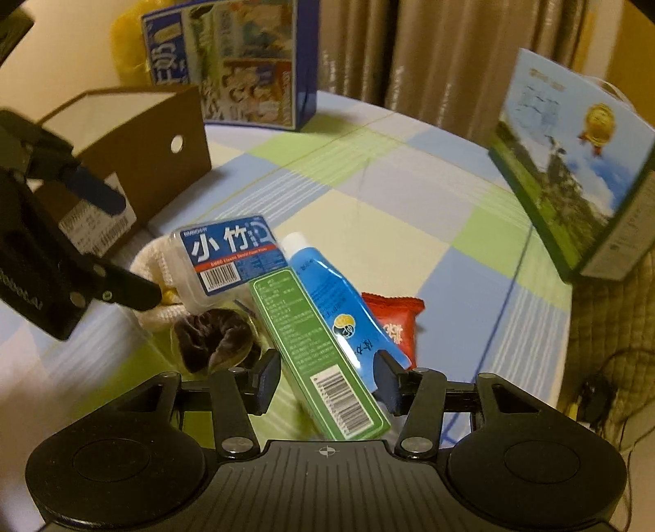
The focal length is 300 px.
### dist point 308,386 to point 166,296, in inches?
4.9 inches.

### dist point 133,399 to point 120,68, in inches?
74.0 inches.

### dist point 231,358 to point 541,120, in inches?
17.0 inches.

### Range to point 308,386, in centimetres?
14.9 centimetres.

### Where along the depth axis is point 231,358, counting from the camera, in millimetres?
184 millimetres.

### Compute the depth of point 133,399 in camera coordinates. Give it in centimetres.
6.8 centimetres.

